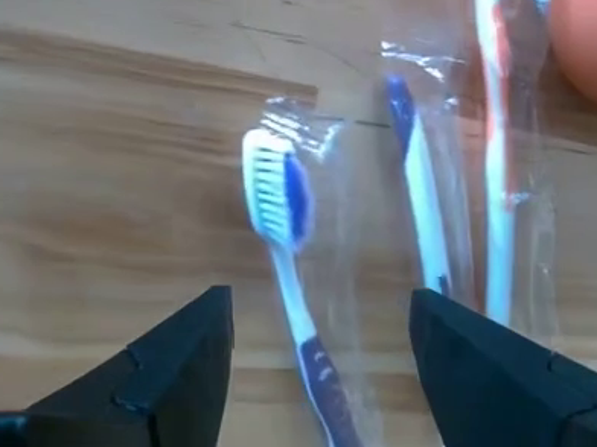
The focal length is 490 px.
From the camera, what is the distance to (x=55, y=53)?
119mm

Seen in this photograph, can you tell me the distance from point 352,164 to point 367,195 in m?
0.011

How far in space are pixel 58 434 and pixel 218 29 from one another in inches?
4.50

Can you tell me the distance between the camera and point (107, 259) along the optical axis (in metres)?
0.137

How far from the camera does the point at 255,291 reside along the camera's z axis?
0.152 m

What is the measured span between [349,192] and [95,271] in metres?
0.078

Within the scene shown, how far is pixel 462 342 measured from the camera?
7.9 centimetres

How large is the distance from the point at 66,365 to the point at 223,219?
0.064 m

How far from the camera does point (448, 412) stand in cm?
8.5

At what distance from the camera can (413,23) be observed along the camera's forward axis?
0.467 feet

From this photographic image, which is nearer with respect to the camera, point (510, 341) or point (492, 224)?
point (510, 341)

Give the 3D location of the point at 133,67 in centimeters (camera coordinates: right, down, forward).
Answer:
(-4.3, -4.0, 12.5)

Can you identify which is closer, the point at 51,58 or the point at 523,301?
the point at 51,58

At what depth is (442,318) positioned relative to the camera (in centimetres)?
8.6

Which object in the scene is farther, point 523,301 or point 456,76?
point 523,301

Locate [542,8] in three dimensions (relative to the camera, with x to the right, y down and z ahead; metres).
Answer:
(0.073, -0.065, 0.151)

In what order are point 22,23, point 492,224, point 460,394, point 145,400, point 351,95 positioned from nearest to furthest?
point 145,400 < point 460,394 < point 22,23 < point 351,95 < point 492,224

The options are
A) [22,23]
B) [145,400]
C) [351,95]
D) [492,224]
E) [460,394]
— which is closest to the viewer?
[145,400]

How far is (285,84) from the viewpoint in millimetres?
137

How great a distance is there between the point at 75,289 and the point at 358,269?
86mm

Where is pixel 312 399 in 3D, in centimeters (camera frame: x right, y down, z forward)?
(0.5, 5.8, 16.2)

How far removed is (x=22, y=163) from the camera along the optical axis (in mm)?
124

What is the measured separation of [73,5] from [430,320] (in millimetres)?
109
